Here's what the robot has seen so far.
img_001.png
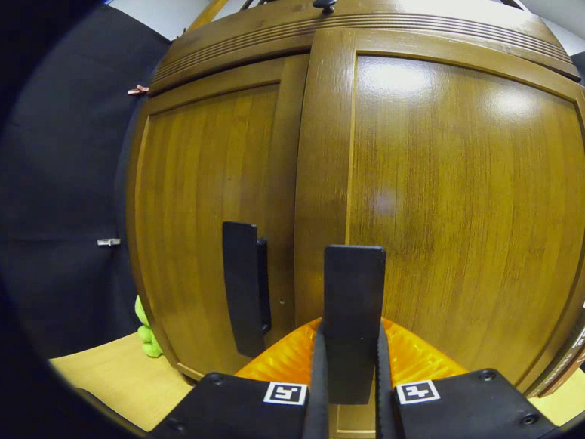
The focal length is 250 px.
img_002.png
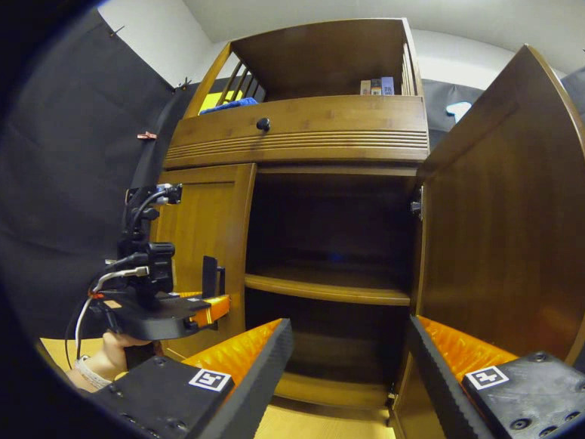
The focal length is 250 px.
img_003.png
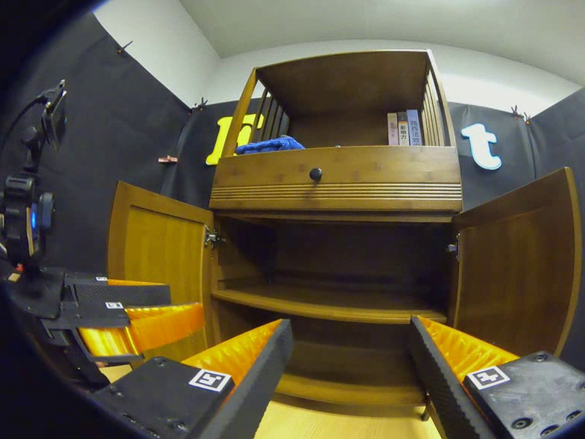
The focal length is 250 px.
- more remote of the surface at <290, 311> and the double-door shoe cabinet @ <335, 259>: The double-door shoe cabinet @ <335, 259>.
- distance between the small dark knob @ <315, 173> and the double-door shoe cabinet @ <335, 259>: 453 mm.
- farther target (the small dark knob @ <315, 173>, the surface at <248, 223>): The surface at <248, 223>.
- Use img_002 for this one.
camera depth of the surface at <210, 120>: 482 mm.
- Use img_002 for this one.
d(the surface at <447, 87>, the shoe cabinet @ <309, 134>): 1033 mm.
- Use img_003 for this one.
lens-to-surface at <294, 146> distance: 570 mm.
